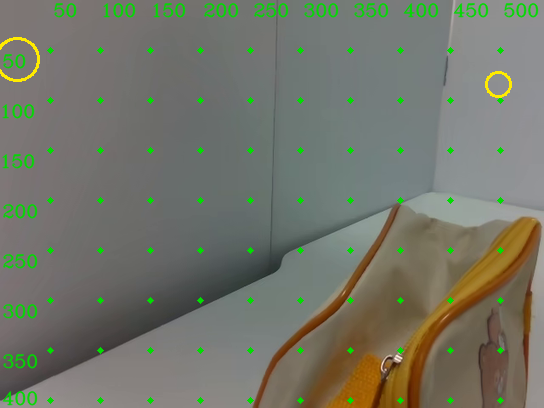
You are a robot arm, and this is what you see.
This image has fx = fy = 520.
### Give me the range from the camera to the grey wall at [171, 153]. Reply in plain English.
Measured from the camera, the grey wall at [171, 153] is 42.2 cm away.

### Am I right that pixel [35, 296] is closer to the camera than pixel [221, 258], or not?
Yes.

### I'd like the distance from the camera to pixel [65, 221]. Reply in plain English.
The camera sees pixel [65, 221] at a depth of 36.3 cm.

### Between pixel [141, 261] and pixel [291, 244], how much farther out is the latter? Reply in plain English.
Depth-wise, pixel [291, 244] exceeds pixel [141, 261] by 15.7 cm.

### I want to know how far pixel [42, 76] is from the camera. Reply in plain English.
The distance from the camera to pixel [42, 76] is 33.2 cm.

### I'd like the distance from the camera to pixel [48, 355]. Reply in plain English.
Looking through the camera, pixel [48, 355] is about 37.1 cm away.

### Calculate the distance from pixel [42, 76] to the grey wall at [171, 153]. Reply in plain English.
The segment joining pixel [42, 76] and the grey wall at [171, 153] has a length of 11.8 cm.

